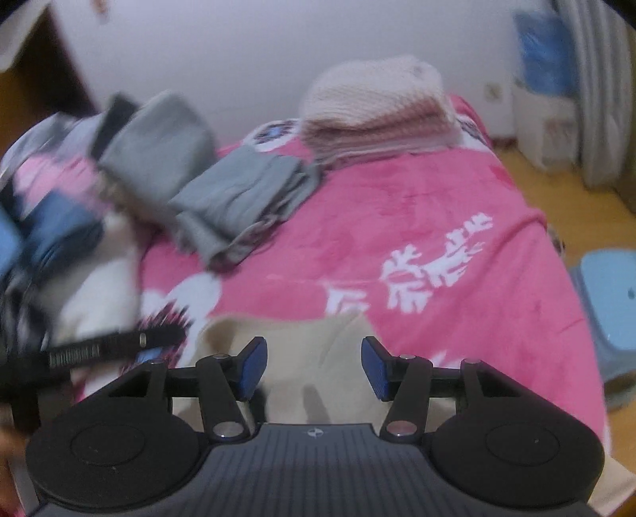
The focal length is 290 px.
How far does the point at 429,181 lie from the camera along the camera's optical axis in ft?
1.120

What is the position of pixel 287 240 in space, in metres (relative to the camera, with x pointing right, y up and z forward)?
(-0.034, 0.041, 0.362)

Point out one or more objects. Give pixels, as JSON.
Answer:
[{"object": "cream garment", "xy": [294, 346]}]

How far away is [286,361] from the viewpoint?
21.2 centimetres

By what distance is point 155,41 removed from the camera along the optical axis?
1071 millimetres

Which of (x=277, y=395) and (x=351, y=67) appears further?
(x=351, y=67)

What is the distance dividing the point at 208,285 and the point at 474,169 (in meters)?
0.376

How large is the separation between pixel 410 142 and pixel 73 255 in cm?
53.9

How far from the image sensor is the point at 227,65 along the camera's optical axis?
1.186 meters

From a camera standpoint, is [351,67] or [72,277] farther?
[351,67]

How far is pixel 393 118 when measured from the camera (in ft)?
1.212

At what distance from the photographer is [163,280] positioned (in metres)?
0.411

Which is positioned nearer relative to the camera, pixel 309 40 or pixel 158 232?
pixel 158 232

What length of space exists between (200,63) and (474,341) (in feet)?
5.500

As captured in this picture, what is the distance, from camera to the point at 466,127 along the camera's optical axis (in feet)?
1.443

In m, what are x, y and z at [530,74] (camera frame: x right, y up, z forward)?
(0.956, 0.884, 0.829)

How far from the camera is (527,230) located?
24.5 cm

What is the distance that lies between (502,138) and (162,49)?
74.30 inches
